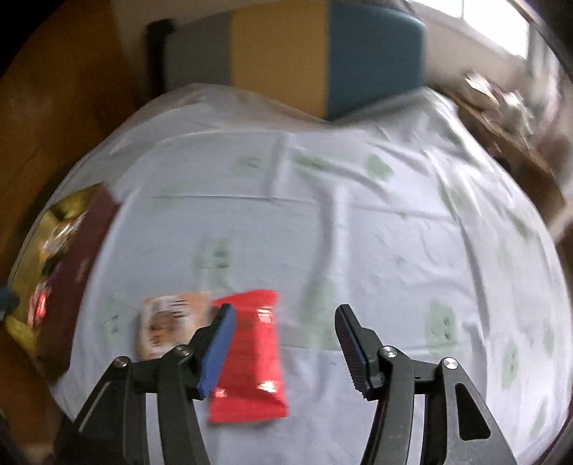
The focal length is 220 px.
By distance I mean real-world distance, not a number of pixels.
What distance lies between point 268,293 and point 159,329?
0.105 m

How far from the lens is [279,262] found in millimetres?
218

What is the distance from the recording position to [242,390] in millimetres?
142

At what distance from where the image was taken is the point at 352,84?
607 mm

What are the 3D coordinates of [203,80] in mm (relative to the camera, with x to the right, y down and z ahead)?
(-342, -729, 688)

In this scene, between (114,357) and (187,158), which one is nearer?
(114,357)

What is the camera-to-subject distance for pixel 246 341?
162 millimetres

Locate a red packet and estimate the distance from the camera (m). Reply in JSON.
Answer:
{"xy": [251, 358], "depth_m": 0.155}

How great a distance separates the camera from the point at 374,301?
0.621 feet

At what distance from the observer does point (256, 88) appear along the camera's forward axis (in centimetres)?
69.1

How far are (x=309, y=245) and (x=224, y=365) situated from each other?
0.142 meters

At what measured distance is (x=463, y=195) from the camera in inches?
9.87

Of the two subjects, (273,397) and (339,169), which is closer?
(273,397)

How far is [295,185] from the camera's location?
0.274 metres

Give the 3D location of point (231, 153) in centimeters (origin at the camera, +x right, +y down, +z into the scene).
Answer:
(-8.4, -15.7, 32.4)

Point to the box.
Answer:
[72,286]

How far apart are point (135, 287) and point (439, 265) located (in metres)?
0.342

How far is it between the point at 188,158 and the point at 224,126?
0.928ft

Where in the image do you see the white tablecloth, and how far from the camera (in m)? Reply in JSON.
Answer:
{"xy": [358, 233], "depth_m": 0.231}

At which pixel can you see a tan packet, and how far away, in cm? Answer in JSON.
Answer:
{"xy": [168, 322], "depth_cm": 16.3}

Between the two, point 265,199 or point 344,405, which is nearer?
point 344,405
